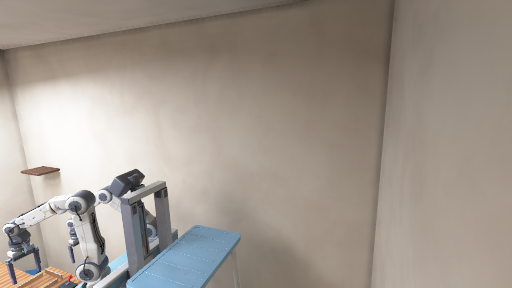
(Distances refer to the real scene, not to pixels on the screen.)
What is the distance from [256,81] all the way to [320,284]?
1352 mm

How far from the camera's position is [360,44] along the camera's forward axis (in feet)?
3.971

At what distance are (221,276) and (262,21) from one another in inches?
70.95

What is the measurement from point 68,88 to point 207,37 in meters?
1.437

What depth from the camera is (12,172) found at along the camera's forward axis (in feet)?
7.885

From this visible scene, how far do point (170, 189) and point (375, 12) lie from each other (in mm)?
1735

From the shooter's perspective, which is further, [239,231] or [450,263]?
[239,231]

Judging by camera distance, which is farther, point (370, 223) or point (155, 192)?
point (370, 223)

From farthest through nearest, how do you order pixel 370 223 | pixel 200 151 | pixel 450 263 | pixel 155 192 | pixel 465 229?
pixel 200 151 → pixel 370 223 → pixel 155 192 → pixel 450 263 → pixel 465 229

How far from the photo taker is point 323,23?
1.253m

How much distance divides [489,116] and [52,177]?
10.342 ft

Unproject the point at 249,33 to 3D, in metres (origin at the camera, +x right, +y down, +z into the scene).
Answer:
(-0.038, -0.649, 1.404)

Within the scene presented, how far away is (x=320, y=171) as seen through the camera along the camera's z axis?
55.30 inches

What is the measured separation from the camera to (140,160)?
191.2cm

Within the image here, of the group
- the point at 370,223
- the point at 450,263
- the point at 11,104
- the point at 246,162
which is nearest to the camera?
the point at 450,263

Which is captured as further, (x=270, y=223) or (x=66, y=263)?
(x=66, y=263)

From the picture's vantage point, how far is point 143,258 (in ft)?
3.785

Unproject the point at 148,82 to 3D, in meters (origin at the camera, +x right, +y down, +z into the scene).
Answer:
(-0.782, -0.447, 1.738)

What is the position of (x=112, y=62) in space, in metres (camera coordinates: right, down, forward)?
(-1.097, -0.623, 1.827)

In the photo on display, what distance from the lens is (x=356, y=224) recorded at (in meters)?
1.386

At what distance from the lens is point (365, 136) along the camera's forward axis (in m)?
1.282

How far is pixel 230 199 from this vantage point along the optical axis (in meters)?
1.670

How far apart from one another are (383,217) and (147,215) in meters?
1.307
